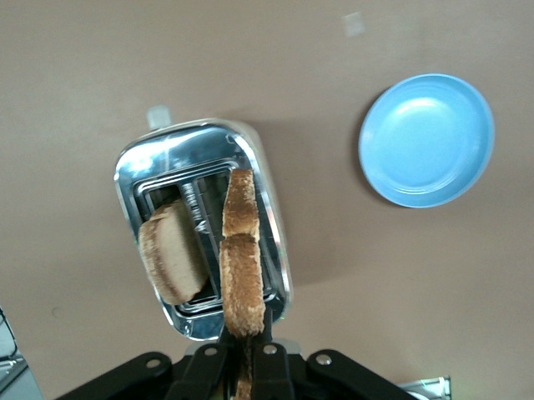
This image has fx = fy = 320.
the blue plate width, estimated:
200 millimetres.
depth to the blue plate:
489 millimetres.
